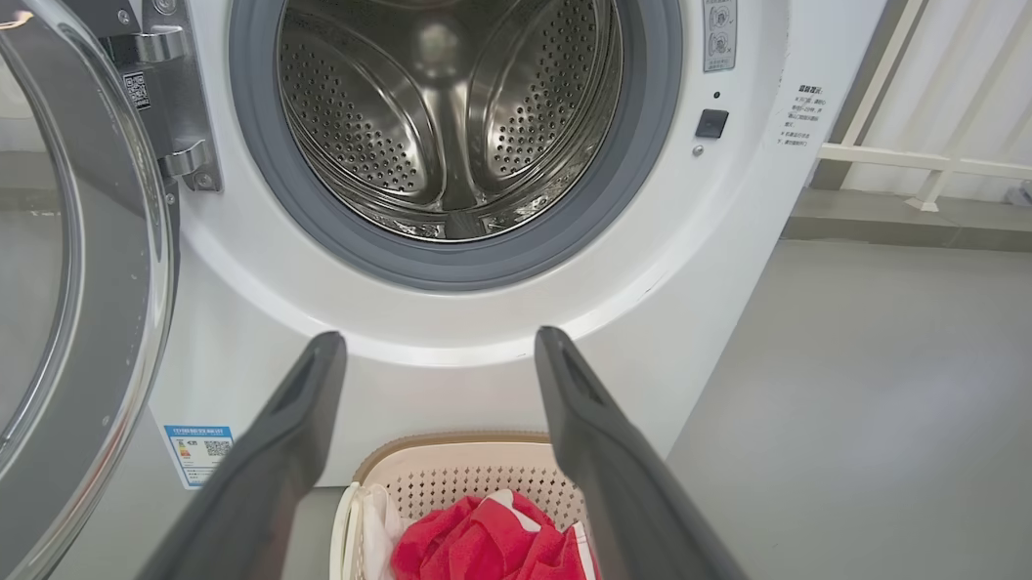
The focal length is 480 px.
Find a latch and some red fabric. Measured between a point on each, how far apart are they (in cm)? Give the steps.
Latch: pixel (153, 54), depth ≈ 32.5 cm
Red fabric: pixel (483, 571), depth ≈ 45.5 cm
Offset across the image ≈ 49.3 cm
Depth offset = 45.5 − 32.5 = 13.0 cm
Straight-line distance = √(offset across the image² + depth offset²) = √(49.3² + 13.0²) = 51.0 cm
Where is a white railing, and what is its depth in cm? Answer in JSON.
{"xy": [913, 105], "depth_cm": 125.1}
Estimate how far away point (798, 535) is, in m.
0.665
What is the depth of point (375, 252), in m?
0.467
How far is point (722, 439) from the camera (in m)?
0.802
